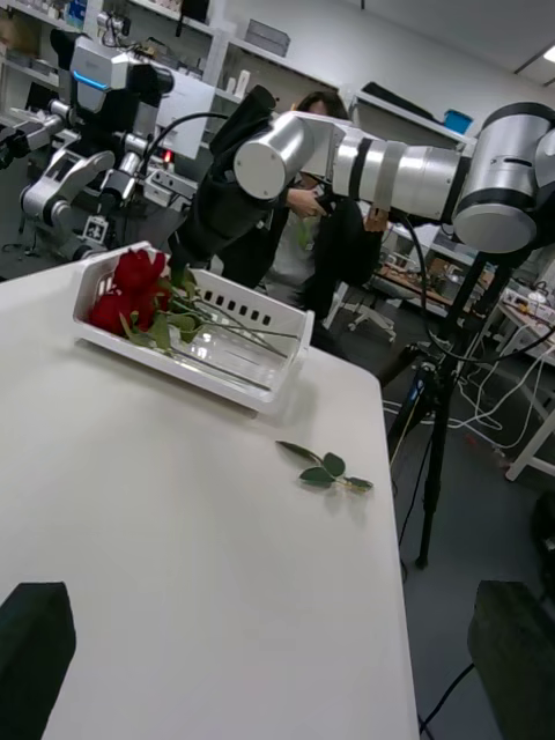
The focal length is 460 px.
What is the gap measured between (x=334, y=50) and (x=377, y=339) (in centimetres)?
343.5

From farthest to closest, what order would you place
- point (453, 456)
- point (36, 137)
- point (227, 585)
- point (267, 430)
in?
1. point (453, 456)
2. point (36, 137)
3. point (267, 430)
4. point (227, 585)

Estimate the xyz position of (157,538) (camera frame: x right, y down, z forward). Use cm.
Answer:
(-11.5, 16.6, 44.4)

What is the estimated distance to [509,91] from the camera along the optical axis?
4.95 metres

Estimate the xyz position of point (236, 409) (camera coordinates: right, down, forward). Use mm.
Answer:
(-60, 62, 709)

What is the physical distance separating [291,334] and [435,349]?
1.855 feet

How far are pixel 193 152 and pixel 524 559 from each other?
9.151 feet

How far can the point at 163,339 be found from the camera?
2.354 feet

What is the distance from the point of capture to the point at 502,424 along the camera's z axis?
3.14 m

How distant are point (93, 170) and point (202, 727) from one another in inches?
86.52

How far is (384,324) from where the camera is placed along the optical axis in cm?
424.5

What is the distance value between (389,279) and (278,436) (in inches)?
102.97

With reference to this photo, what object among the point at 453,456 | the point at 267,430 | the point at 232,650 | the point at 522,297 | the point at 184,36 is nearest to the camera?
the point at 232,650

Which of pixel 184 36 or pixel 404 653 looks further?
pixel 184 36

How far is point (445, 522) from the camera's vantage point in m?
1.97

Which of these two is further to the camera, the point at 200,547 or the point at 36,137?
the point at 36,137

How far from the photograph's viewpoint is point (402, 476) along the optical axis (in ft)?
6.93

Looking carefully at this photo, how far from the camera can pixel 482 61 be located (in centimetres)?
488.3

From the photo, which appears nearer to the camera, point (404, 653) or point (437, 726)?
point (404, 653)

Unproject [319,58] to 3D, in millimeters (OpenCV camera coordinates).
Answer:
(501, -3510, 5043)

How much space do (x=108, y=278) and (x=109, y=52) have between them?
5.368ft

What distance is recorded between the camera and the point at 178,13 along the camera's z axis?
4816 millimetres

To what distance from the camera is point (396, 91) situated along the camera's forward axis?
5085 millimetres
